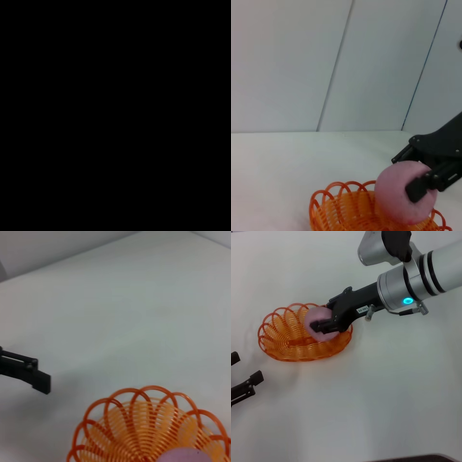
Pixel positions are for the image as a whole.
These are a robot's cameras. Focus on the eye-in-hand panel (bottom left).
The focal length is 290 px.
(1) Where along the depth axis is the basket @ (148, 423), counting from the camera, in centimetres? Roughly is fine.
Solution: 27 centimetres.
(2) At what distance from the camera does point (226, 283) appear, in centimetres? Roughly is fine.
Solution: 46 centimetres.
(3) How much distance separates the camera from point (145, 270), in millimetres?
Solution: 555 millimetres.
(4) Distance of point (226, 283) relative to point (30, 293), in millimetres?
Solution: 363 millimetres.
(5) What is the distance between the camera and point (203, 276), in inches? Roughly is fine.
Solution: 19 inches.
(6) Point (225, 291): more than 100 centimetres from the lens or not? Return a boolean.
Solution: False
